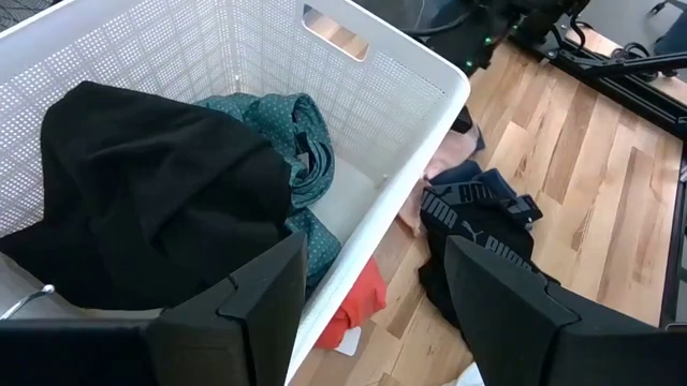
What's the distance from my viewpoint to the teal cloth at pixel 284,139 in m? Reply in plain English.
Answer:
About 0.443 m from the camera.
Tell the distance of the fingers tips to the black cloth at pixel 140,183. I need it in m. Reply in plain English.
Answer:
Close to 0.218 m.
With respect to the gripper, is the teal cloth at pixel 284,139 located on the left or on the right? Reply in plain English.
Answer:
From what I can see, left.
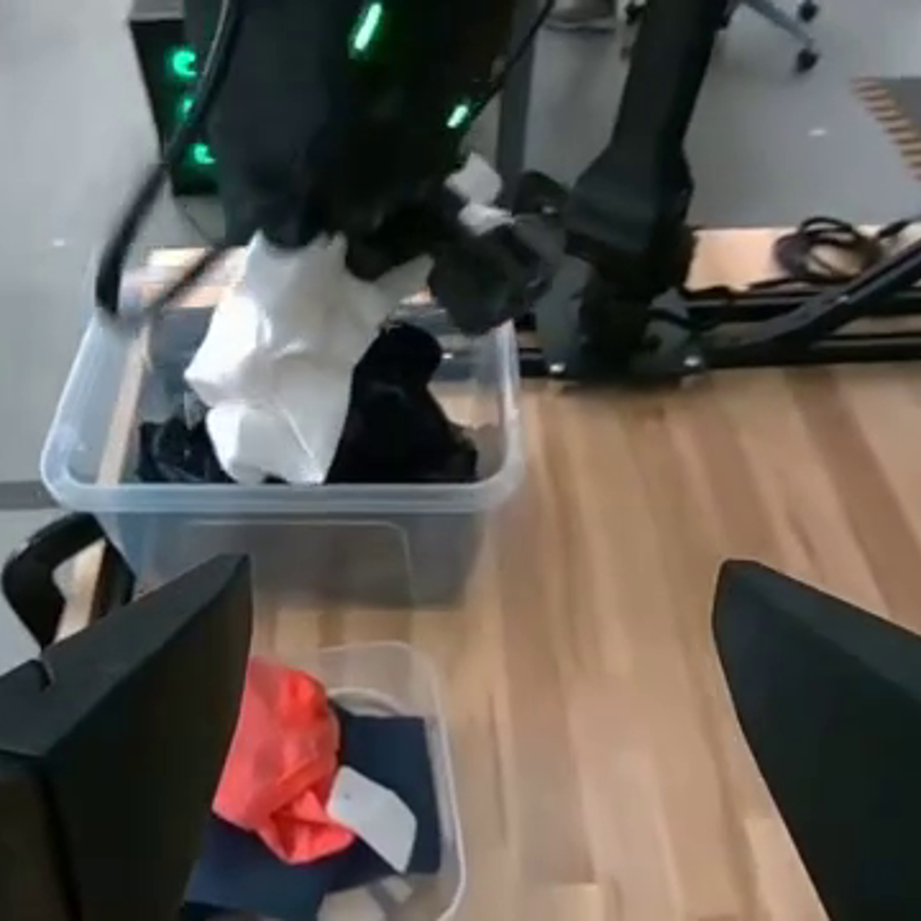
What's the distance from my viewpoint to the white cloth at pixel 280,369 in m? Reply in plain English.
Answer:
About 0.420 m from the camera.
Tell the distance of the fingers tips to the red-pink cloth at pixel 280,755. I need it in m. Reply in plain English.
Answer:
Close to 0.320 m.
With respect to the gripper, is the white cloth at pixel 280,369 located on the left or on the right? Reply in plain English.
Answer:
From what I can see, left.
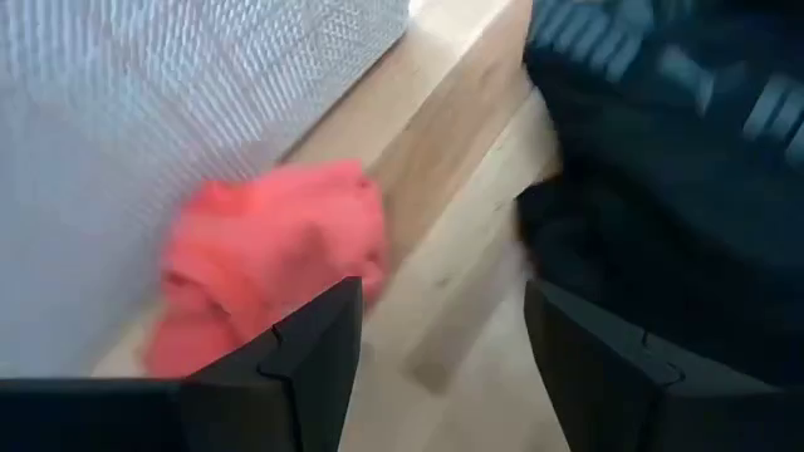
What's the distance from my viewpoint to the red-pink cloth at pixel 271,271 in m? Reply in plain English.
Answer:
About 0.150 m from the camera.
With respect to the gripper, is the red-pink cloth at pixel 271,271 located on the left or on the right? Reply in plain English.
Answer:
From what I can see, left.
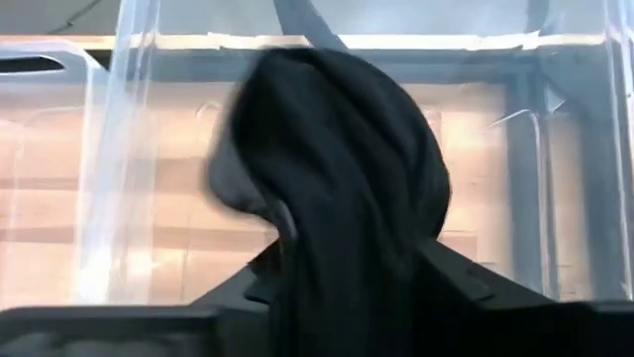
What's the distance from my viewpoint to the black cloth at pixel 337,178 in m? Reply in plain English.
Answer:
About 0.088 m from the camera.
